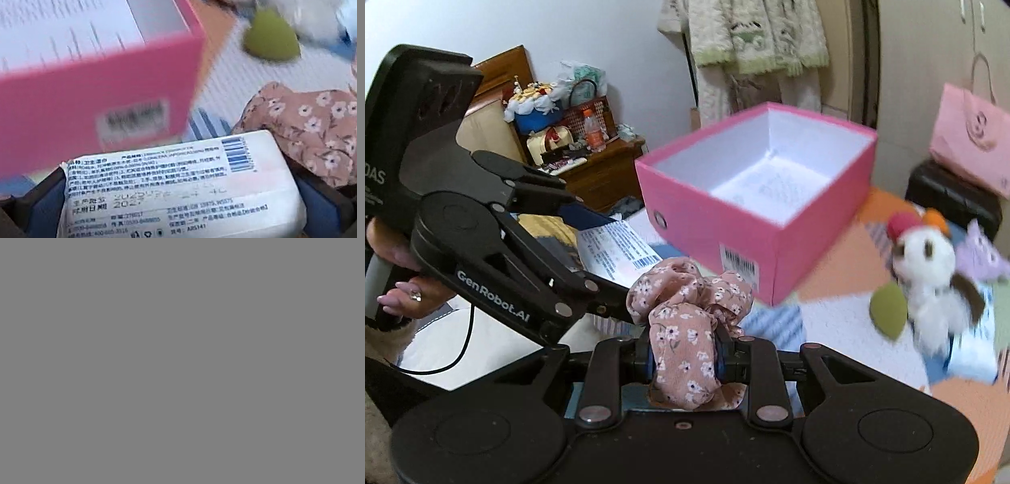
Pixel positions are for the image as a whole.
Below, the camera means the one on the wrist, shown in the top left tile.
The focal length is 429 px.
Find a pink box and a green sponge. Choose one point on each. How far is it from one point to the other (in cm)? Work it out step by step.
Pink box: pixel (27, 32), depth ≈ 37.9 cm
Green sponge: pixel (270, 38), depth ≈ 36.8 cm
Gap across the image ≈ 22.1 cm
Depth gap = 37.9 − 36.8 = 1.1 cm
Total distance = √(gap across the image² + depth gap²) = √(22.1² + 1.1²) = 22.1 cm
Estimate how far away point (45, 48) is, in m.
0.368
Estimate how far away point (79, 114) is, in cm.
25.0
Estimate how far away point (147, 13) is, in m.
0.351
